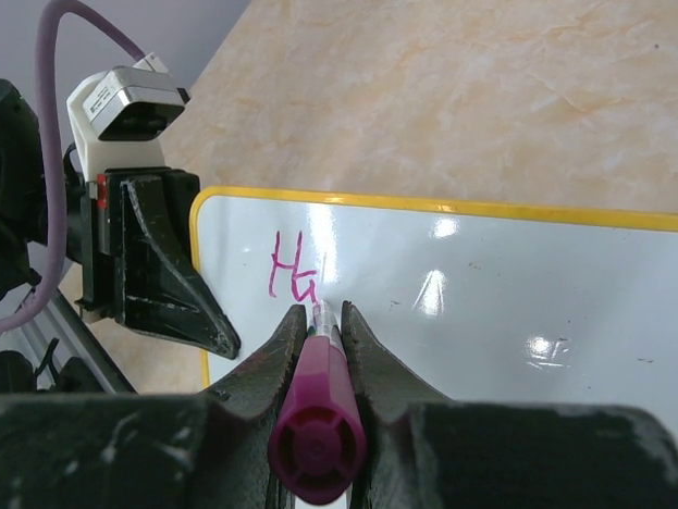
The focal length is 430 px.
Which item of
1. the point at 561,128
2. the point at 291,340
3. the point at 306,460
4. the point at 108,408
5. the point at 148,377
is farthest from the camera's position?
the point at 148,377

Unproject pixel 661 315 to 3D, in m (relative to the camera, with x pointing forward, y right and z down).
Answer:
(0.140, 0.107, 0.020)

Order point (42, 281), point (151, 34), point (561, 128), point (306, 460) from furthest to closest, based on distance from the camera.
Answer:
1. point (151, 34)
2. point (561, 128)
3. point (42, 281)
4. point (306, 460)

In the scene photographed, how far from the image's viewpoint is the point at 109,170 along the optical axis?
0.836 ft

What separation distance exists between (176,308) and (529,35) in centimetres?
40.4

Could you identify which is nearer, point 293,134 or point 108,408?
point 108,408

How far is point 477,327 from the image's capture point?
176 mm

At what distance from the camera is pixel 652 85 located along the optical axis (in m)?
0.34

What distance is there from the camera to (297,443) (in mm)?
70

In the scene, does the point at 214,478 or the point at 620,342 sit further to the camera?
the point at 620,342

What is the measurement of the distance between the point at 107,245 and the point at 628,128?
38.5 cm

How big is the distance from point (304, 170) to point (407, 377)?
1.399 ft

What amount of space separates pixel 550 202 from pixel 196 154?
0.47 meters

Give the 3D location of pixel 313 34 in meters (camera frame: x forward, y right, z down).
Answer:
(0.582, -0.034, -0.302)

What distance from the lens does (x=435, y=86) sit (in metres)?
0.44

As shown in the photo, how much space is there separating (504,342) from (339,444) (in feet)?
0.40

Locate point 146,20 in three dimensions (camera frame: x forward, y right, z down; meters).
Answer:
(0.654, -0.298, -0.363)

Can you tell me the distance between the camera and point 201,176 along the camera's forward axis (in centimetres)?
58.0

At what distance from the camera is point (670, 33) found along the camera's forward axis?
34.4 centimetres

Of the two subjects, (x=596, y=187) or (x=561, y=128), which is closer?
(x=596, y=187)

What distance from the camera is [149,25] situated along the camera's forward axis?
660mm

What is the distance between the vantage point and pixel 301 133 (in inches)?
20.22

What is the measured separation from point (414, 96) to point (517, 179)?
15.6cm
